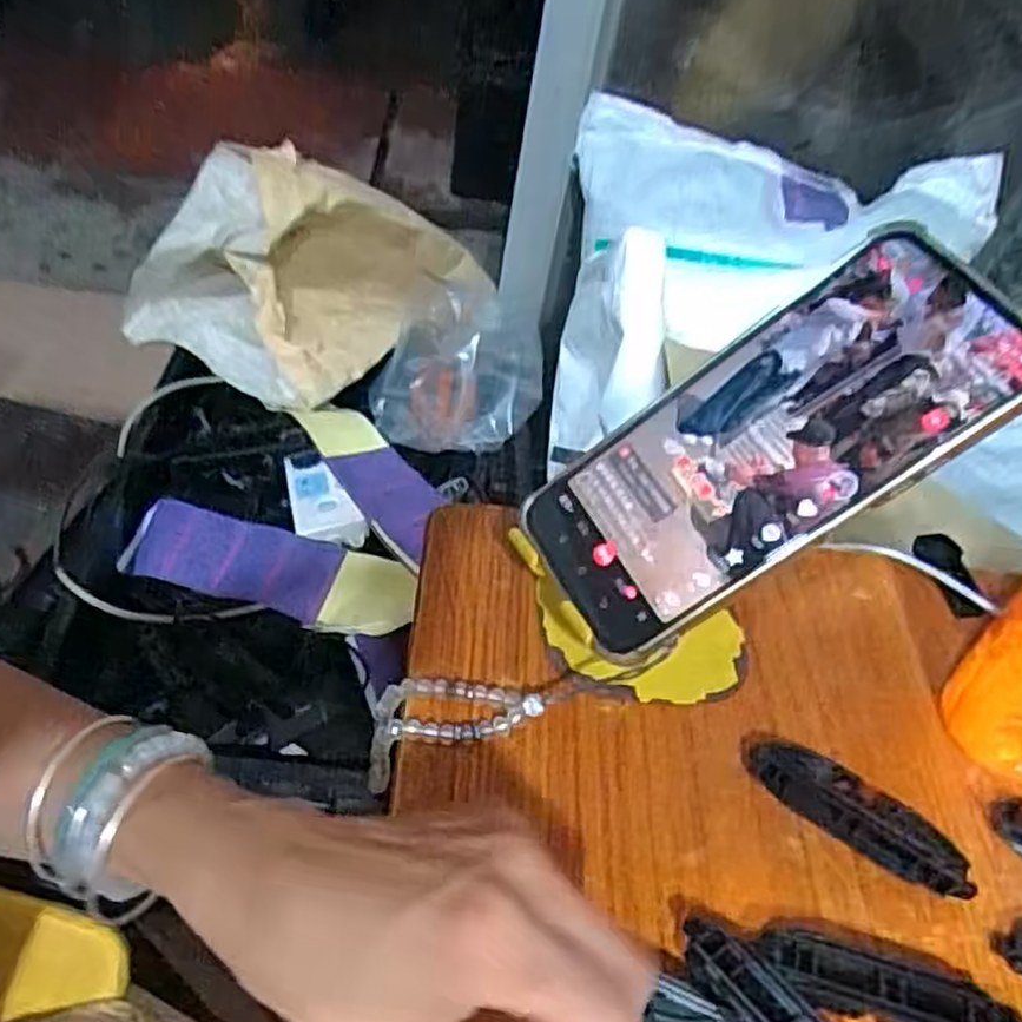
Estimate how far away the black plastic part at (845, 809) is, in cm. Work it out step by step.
Edge pixels: (745, 744), (976, 888)
Physical span ~ 10.4 cm
Apparent span = sqrt((976 - 745)**2 + (888 - 744)**2) = 272 px
Focal length ~ 850 px
Depth = focal length * physical span / apparent span = 850 * 10.4 / 272 = 32.5 cm
